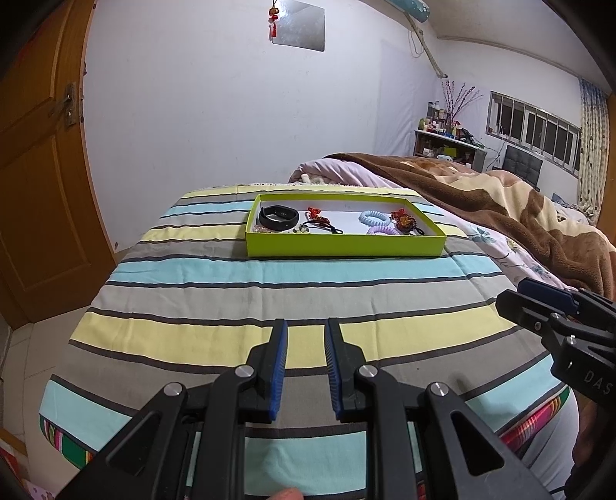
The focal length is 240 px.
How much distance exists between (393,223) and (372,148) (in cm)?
174.9

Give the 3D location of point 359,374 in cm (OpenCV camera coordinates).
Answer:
(2.0, 3.9, 7.6)

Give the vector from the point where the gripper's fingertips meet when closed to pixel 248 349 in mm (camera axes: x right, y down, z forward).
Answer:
(-46, 36, 54)

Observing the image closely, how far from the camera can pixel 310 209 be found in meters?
0.393

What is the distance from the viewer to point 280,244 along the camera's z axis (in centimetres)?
28.2

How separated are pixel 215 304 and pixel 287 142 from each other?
1404 millimetres

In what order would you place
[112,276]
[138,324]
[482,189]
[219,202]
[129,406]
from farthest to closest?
[482,189], [219,202], [112,276], [138,324], [129,406]

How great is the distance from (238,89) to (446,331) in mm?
1407

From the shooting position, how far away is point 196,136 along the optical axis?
3.402 ft

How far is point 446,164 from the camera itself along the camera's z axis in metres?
1.199

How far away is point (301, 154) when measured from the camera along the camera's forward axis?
146.6cm

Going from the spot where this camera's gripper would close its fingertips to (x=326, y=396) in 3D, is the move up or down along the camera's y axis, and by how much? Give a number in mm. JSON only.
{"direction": "down", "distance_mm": 60}

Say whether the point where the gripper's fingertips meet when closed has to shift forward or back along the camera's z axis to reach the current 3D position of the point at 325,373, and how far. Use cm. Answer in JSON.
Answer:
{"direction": "forward", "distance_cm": 3.8}

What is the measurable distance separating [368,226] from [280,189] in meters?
0.230

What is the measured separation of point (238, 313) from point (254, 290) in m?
0.034

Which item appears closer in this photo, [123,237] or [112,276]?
[112,276]

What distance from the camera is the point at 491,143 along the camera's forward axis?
1664 millimetres

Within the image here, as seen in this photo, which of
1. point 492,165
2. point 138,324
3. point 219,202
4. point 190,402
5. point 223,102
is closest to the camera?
point 190,402

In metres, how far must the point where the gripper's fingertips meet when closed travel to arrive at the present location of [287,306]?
0.099

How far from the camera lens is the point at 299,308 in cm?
22.6

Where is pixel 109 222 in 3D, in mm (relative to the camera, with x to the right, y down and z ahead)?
(-1072, -230, 962)

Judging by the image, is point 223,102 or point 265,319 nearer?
point 265,319

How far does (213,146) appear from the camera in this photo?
1125mm

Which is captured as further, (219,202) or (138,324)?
(219,202)

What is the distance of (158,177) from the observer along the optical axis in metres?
1.030

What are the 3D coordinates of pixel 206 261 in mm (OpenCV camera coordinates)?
(-123, -4, 281)

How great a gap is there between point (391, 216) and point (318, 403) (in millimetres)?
344
